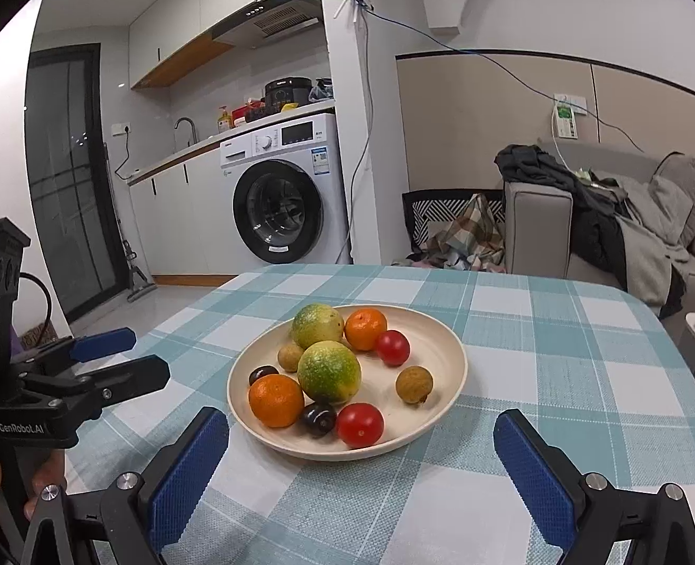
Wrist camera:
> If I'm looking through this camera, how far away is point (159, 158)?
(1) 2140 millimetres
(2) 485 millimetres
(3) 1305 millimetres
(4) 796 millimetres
1
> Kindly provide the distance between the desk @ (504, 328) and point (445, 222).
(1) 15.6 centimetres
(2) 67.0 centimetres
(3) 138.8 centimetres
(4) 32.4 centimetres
3
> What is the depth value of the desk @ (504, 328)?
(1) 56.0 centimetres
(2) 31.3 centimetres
2
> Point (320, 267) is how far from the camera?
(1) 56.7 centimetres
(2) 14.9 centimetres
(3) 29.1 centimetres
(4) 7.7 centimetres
1
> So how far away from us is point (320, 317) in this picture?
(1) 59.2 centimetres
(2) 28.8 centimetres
2
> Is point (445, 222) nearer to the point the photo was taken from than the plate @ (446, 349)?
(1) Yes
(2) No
2
